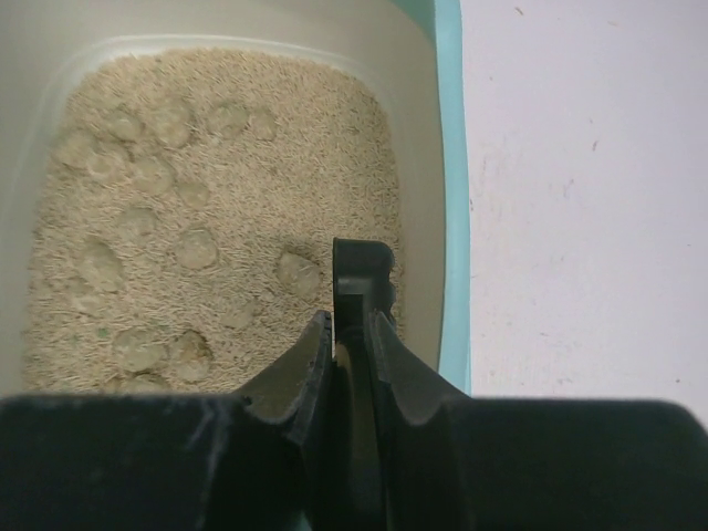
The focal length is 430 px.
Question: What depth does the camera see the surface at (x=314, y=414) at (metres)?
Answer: In camera coordinates, the surface at (x=314, y=414) has a depth of 0.079 metres.

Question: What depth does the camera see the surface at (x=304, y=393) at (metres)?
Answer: In camera coordinates, the surface at (x=304, y=393) has a depth of 0.080 metres.

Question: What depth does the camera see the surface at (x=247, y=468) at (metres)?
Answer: In camera coordinates, the surface at (x=247, y=468) has a depth of 0.047 metres.

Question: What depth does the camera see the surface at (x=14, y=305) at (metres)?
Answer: In camera coordinates, the surface at (x=14, y=305) has a depth of 0.313 metres.

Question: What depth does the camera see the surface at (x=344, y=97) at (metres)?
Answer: In camera coordinates, the surface at (x=344, y=97) has a depth of 0.383 metres.

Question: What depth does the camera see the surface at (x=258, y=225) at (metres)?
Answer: In camera coordinates, the surface at (x=258, y=225) has a depth of 0.351 metres.

